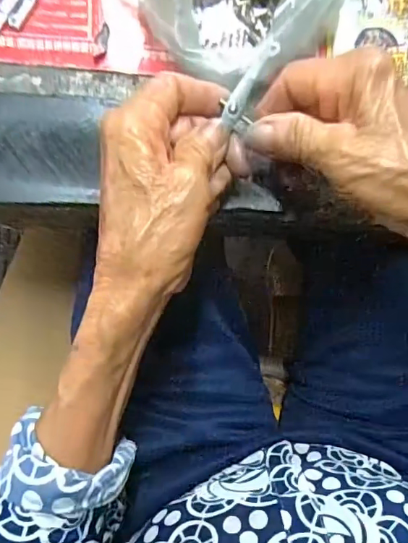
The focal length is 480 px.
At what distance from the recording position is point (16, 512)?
0.747 ft

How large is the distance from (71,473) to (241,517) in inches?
4.10

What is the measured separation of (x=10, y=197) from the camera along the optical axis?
0.941 ft

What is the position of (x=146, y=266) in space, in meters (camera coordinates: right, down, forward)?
(-0.024, 0.000, 0.214)

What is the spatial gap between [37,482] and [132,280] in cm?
10.7

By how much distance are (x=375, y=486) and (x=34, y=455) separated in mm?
200

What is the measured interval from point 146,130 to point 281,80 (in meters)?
0.074

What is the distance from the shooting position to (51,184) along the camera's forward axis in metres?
0.287

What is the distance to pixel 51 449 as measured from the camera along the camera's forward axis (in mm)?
226

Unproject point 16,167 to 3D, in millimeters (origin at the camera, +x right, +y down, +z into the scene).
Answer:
(-100, -53, 288)

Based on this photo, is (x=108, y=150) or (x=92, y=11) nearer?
(x=108, y=150)

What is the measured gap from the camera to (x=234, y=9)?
32.0 cm

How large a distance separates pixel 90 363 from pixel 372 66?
0.182 metres

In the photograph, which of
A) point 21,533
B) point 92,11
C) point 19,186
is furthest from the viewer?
point 92,11

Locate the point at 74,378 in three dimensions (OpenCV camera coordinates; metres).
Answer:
(-0.059, 0.052, 0.226)

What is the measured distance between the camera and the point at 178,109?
256 millimetres

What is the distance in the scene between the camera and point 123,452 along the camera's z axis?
0.872ft

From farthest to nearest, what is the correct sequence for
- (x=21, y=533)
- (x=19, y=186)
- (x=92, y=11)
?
(x=92, y=11) → (x=19, y=186) → (x=21, y=533)

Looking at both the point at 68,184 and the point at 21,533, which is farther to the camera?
the point at 68,184

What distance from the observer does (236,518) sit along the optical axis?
0.262 m

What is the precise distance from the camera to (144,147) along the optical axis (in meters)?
0.224

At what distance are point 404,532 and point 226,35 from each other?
0.310 meters

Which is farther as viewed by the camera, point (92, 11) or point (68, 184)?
point (92, 11)
